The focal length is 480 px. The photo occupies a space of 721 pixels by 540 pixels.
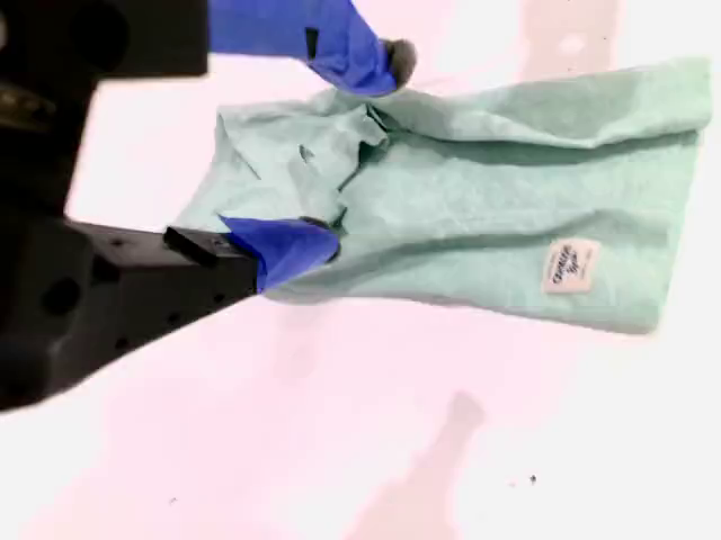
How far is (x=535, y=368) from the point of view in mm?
182

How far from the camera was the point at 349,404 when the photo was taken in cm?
21.8

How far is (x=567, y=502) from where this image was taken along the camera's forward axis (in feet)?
0.533

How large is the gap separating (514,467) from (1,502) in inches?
13.34

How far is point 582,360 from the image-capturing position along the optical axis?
173 millimetres

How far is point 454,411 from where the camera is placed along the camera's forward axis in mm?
193

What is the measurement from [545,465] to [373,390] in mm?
76

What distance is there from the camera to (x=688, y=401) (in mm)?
155

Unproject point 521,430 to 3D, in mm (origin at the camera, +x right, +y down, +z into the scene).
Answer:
(49, 68, 178)

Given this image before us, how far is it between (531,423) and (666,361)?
5.1 cm

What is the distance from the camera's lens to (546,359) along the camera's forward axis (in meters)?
0.180

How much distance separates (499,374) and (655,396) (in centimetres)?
5.2

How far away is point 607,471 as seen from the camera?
0.524ft

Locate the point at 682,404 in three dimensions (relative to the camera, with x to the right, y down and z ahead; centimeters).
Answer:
(9.3, 5.0, 15.5)

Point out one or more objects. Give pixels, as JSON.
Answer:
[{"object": "small white label", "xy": [569, 269]}]
